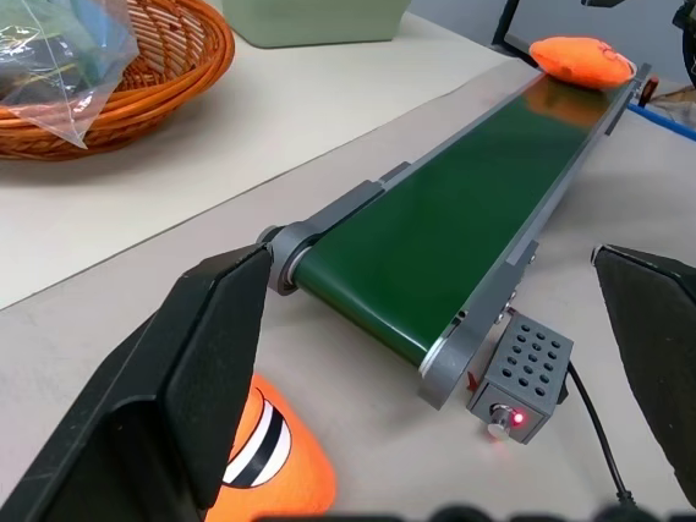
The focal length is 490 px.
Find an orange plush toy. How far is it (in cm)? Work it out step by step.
Position in the image: (585, 62)
Endpoints: (529, 51), (635, 72)
Apparent size = √((635 - 529)² + (72 - 51)²) = 108 px
Actual size ≈ 12.1 cm
Distance = focal length × actual size / apparent size = 490 × 12.1 / 108 = 54.9 cm
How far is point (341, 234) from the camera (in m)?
0.254
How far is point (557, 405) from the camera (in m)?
0.255
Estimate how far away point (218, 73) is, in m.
0.376
